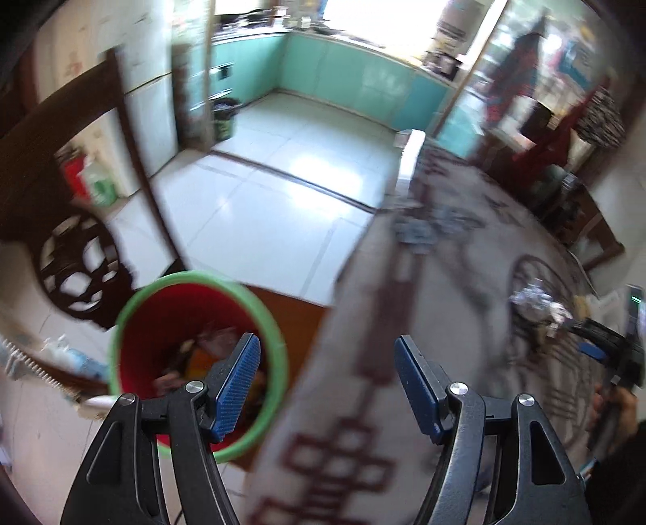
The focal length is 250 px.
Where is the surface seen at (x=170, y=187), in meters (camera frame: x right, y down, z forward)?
(-0.910, -0.504, 1.214)

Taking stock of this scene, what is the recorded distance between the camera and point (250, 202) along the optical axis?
128.2cm

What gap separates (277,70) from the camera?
192.1cm

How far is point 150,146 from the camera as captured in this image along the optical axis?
107.4cm

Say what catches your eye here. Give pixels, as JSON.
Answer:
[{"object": "dark carved chair", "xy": [68, 226]}]

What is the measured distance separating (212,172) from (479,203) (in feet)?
4.704

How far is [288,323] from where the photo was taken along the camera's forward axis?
0.562 m

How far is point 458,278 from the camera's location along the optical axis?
311 millimetres

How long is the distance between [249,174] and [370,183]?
2.628ft

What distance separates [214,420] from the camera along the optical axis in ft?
0.207

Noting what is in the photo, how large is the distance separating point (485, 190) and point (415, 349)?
1.867 feet

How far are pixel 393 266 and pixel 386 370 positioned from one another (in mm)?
125

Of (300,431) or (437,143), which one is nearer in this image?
(300,431)

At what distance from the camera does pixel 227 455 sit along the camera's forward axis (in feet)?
0.664

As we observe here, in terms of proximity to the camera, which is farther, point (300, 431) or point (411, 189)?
point (411, 189)

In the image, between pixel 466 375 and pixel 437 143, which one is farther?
pixel 437 143

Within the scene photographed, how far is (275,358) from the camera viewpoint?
28.4 cm

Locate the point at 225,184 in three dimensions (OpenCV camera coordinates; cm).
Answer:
(-57.2, -51.5, 131.3)
